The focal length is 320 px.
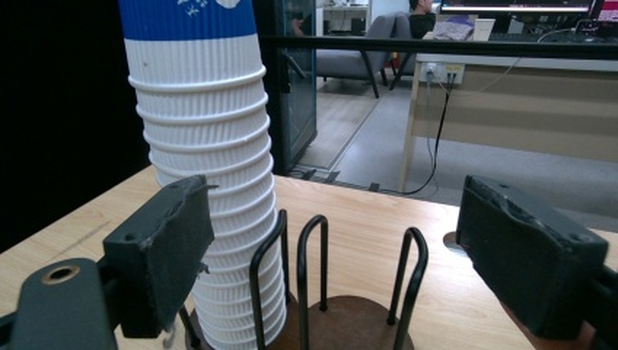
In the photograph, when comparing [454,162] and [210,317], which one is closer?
[210,317]

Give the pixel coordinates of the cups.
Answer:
[207, 168]

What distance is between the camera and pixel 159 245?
0.219ft

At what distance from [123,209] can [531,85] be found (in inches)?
56.82

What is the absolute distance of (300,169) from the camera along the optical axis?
1.921 metres

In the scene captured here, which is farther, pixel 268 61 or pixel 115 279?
pixel 268 61

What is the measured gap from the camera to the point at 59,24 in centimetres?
95.0

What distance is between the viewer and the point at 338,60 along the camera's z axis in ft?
10.423

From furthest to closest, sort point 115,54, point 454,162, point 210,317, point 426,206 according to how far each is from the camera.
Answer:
1. point 454,162
2. point 115,54
3. point 426,206
4. point 210,317

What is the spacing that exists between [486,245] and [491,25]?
1536 millimetres

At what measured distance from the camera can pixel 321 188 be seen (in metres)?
0.522

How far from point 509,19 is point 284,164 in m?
1.259

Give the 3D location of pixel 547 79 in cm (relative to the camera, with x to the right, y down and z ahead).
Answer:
(92.1, -36.6, 120.9)

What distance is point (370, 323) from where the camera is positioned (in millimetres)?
292

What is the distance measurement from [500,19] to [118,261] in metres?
1.713

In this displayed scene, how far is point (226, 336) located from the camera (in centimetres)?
25.7

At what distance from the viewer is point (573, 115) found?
4.027ft

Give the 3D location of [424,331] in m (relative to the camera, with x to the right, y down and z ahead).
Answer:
(0.110, 0.148, 0.296)
